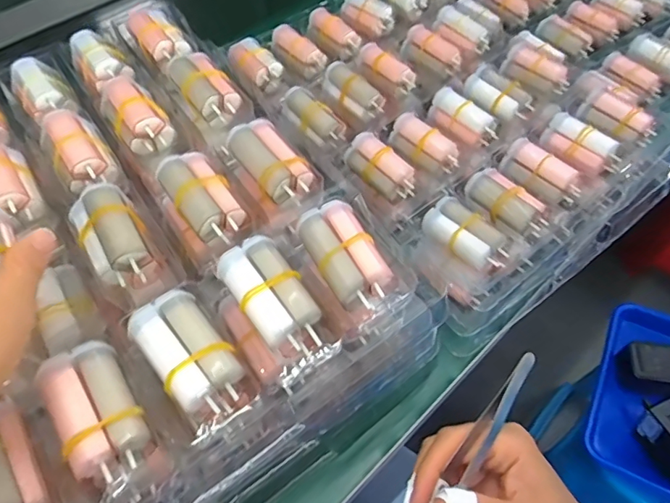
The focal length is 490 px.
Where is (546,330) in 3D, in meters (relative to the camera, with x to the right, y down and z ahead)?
(0.558, 0.207, 1.244)

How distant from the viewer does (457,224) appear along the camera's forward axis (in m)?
0.371

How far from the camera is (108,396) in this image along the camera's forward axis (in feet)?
0.830

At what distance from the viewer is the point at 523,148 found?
0.410 meters

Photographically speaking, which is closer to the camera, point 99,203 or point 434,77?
point 99,203

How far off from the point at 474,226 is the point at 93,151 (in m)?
0.279

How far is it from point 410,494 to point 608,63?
0.516 m

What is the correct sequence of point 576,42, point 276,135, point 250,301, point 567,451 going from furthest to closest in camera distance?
point 567,451
point 576,42
point 276,135
point 250,301

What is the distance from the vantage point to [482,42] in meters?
0.511

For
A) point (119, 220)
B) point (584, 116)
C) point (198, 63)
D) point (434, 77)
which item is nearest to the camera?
point (119, 220)

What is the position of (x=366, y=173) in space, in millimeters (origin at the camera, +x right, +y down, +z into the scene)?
(28, -67, 420)

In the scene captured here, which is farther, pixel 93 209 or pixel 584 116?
pixel 584 116

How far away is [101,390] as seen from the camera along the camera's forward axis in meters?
0.254

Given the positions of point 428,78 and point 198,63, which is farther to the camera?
point 428,78

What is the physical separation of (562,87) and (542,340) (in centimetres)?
94.4

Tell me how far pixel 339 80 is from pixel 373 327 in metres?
0.274

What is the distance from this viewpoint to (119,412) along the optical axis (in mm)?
247

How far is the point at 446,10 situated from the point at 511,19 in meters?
0.143

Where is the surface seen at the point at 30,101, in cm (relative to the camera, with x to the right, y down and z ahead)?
(-23.6, -11.7, 39.8)

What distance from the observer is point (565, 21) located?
57.5 cm

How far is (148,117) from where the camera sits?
0.357 metres

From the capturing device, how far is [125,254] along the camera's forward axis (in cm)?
29.6

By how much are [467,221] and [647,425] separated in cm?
42.3
